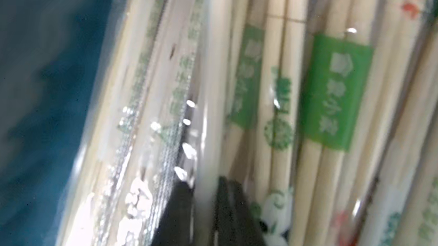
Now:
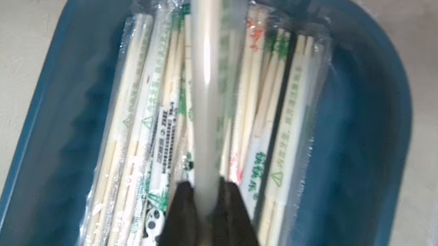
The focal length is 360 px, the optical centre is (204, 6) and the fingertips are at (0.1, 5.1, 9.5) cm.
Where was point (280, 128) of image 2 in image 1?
[430, 170]
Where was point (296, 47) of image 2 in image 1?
out of view
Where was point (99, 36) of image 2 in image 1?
out of view
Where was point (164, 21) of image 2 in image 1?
out of view
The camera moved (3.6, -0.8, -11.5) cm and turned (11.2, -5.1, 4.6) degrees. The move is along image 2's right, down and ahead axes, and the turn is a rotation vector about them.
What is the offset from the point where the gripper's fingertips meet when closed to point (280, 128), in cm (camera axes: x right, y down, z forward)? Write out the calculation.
In image 1: (430, 170)
Lens distortion: small
With the camera's turn undone = (430, 170) rotated by (-11.2, 5.1, -4.6) degrees = (527, 256)
Shift in x = 527 - 280 = 247 px
Pixels from centre = 527 - 204 = 323 px
Depth = (focal length * move right - pixels from centre * move ahead) / shift = (360 * 3.6 - 323 * (-11.5)) / 247 = (1296 - (-3714.5)) / 247 = 5010.5 / 247 = 20.3 cm
Right of the camera ~ 4.2 cm
Down from the camera ~ 6.4 cm
Offset = (right, down, depth) - fingertips = (4.2, 6.4, 20.3) - (0.1, 5.1, 9.5) = (4.1, 1.3, 10.8) cm
Would the fingertips close on that exact spot? no
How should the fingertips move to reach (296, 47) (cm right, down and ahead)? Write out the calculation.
In image 1: out of view, so can't triangulate
Estimated depth ~ 20.9 cm
Right of the camera ~ 5.3 cm
Down from the camera ~ 2.2 cm
Offset = (right, down, depth) - fingertips = (5.3, 2.2, 20.9) - (0.1, 5.1, 9.5) = (5.2, -2.9, 11.4) cm
Would the fingertips close on that exact spot? no
